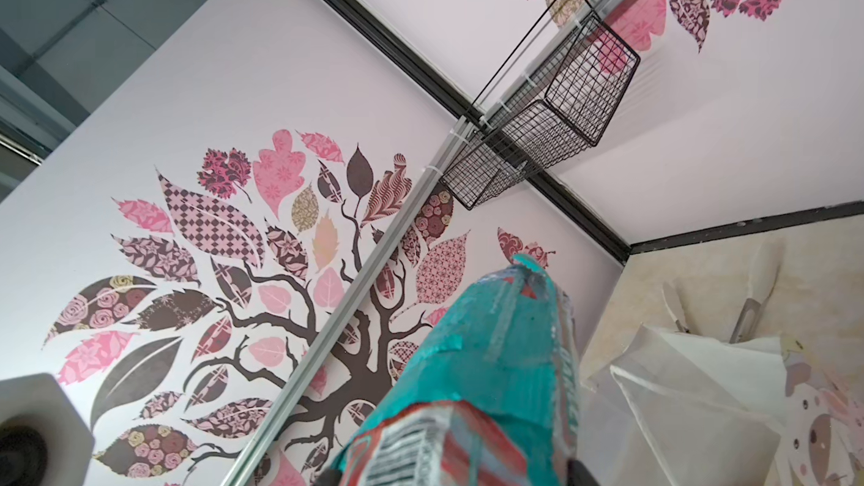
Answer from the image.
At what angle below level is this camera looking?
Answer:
~8°
